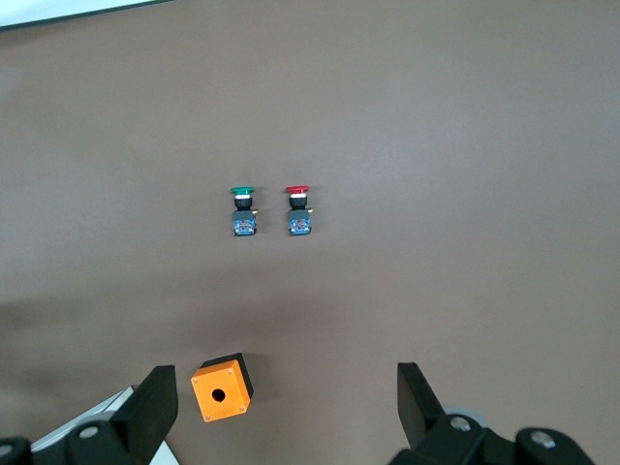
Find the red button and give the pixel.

(298, 214)

